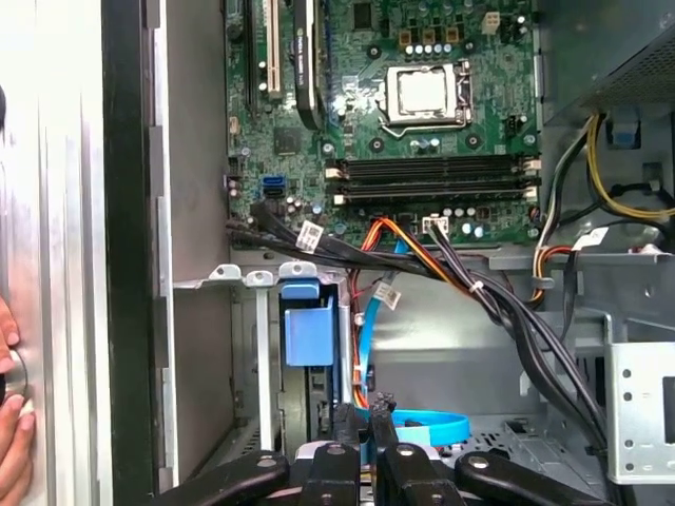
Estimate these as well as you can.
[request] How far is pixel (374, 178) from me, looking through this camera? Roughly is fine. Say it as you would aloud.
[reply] thirteen inches
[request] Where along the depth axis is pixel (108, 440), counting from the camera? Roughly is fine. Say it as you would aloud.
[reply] fourteen inches
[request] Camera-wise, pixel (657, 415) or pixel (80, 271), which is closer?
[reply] pixel (657, 415)
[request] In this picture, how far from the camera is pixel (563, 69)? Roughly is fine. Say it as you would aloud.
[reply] twelve inches
